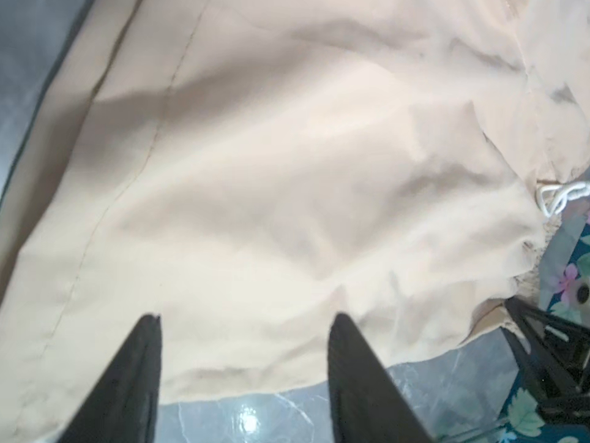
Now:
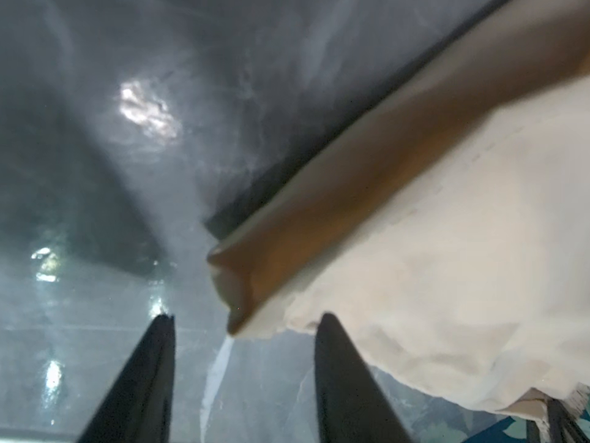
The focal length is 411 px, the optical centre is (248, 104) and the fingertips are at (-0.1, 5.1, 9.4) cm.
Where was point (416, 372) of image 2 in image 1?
[277, 377]
